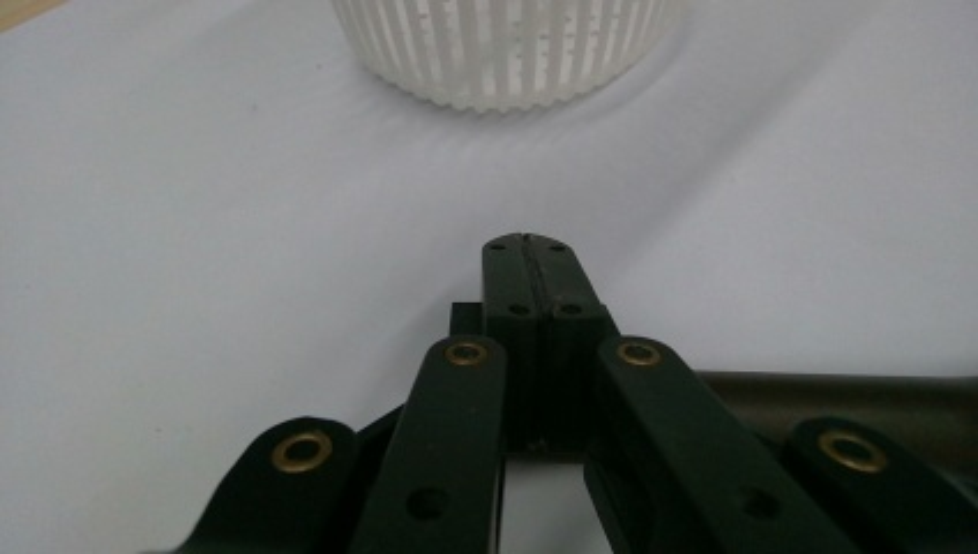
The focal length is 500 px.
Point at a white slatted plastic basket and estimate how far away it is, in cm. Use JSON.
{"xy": [480, 54], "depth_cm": 13.1}
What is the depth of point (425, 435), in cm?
5.8
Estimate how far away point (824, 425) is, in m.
0.062
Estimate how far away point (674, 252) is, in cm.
12.8
